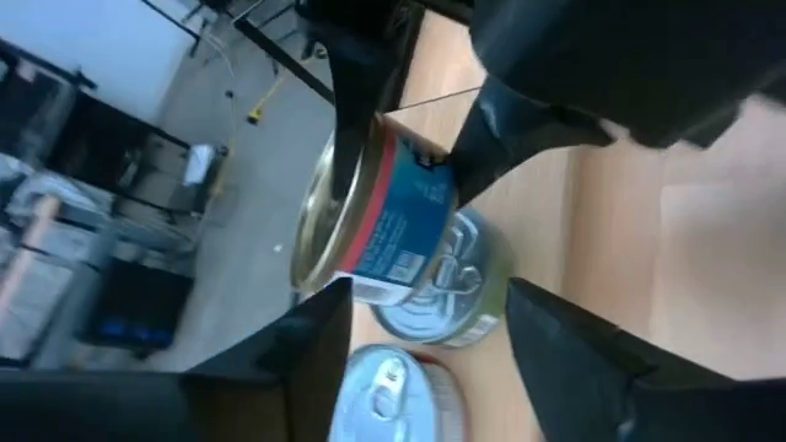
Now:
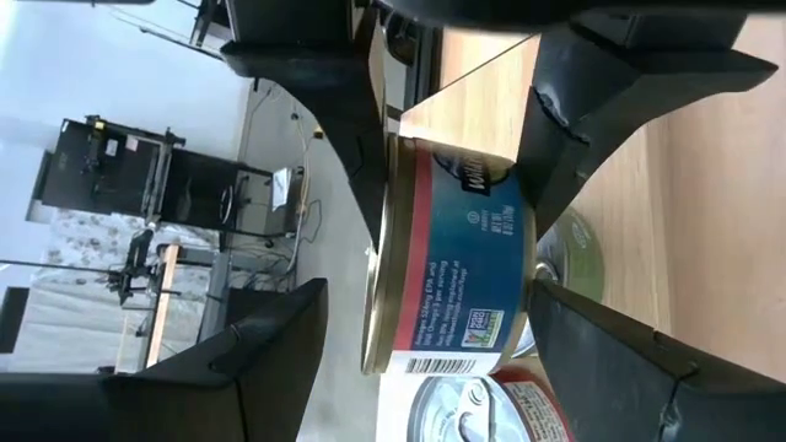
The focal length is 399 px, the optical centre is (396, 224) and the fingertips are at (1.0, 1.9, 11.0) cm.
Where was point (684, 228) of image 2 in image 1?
[578, 255]
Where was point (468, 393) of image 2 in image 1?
[386, 369]
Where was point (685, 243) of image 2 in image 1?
[576, 266]
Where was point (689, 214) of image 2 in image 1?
[583, 243]
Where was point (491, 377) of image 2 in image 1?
[411, 356]
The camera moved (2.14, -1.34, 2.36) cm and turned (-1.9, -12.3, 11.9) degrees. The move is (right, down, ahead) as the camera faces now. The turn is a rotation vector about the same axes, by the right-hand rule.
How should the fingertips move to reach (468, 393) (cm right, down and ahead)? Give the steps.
In image 1: (386, 369)
Lens distortion: small
Without the rotation = (386, 369) rotated by (1.9, 12.3, -11.9) degrees = (501, 348)
Shift in y = 348 - 393 = -45 px
Pixels from centre = 348 - 224 = 124 px
Depth = (focal length * move down - pixels from centre * move ahead) / shift = (399 * (-1.34) - 124 * 2.36) / (-45) = (-534.66 - 292.64) / (-45) = -827.3 / (-45) = 18.4 cm
Right of the camera = (x - centre x) * depth / focal length = (468 - 396) * 18.4 / 399 = 3.3 cm
Down from the camera = (y - centre y) * depth / focal length = (393 - 224) * 18.4 / 399 = 7.8 cm
From the fingertips = (right, down, depth) - fingertips = (3.3, 7.8, 18.4) - (1.0, 1.9, 11.0) = (2.3, 5.9, 7.4) cm
Is that point where the fingertips would close? no
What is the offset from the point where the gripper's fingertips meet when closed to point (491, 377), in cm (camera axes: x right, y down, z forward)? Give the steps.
In image 1: (411, 356)
Lens distortion: small
Without the rotation = (411, 356) rotated by (1.9, 12.3, -11.9) degrees = (524, 331)
Shift in y = 331 - 377 = -46 px
Pixels from centre = 331 - 224 = 107 px
Depth = (focal length * move down - pixels from centre * move ahead) / shift = (399 * (-1.34) - 107 * 2.36) / (-46) = (-534.66 - 252.52) / (-46) = -787.18 / (-46) = 17.1 cm
Right of the camera = (x - centre x) * depth / focal length = (491 - 396) * 17.1 / 399 = 4.1 cm
Down from the camera = (y - centre y) * depth / focal length = (377 - 224) * 17.1 / 399 = 6.6 cm
From the fingertips = (right, down, depth) - fingertips = (4.1, 6.6, 17.1) - (1.0, 1.9, 11.0) = (3.1, 4.7, 6.1) cm
Is that point where the fingertips would close? no
